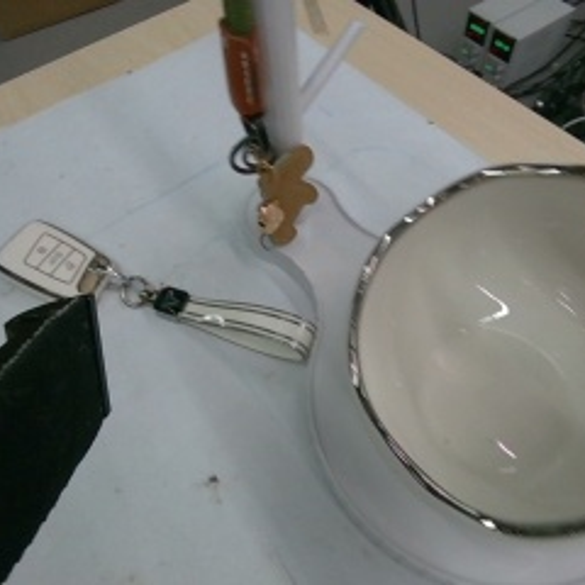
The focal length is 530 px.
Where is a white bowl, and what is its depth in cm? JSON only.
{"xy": [498, 279], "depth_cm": 22.9}
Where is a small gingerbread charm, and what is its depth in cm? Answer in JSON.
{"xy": [286, 191], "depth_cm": 26.2}
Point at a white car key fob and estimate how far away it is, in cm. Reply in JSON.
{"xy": [47, 259], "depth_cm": 29.4}
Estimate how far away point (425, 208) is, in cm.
20.2
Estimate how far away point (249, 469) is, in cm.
24.3
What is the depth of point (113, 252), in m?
0.315
